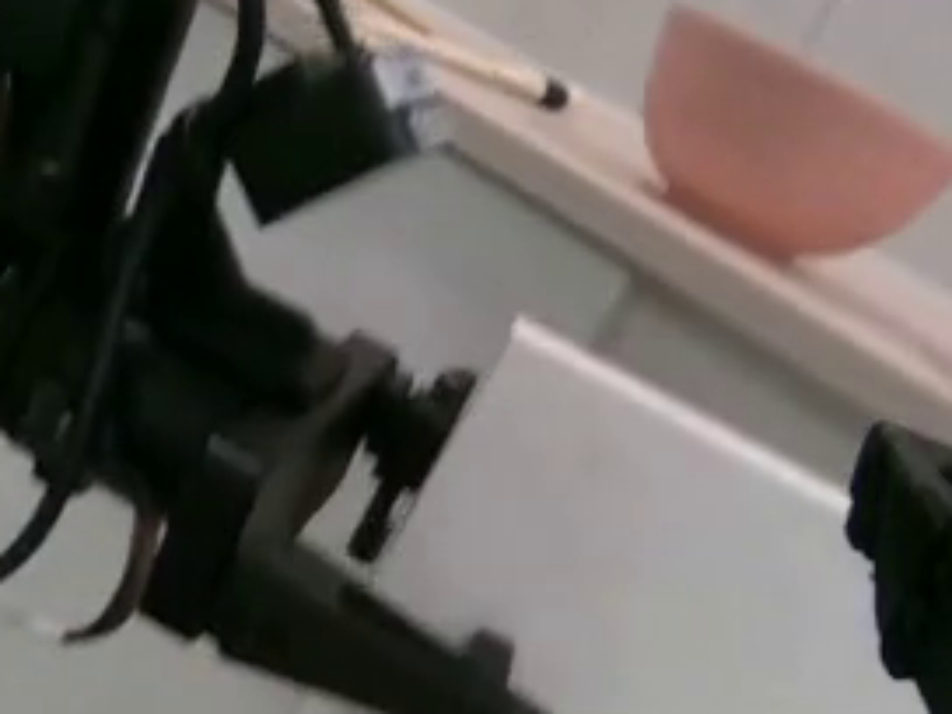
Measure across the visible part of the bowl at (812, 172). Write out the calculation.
Actual size ≈ 12.3 cm
Opposite edges: (650, 91), (906, 219)
Apparent size = √((906 - 650)² + (219 - 91)²) = 286 px
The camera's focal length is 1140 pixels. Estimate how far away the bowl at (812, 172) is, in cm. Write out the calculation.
Distance from the camera = focal length · actual size / apparent size = 1140 · 12.3 / 286 = 49.0 cm
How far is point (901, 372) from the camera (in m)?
0.386
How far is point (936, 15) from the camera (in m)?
0.898
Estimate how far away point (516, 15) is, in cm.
112.6
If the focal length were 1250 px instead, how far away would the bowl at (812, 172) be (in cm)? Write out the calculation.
Distance from the camera = focal length · actual size / apparent size = 1250 · 12.3 / 286 = 53.8 cm
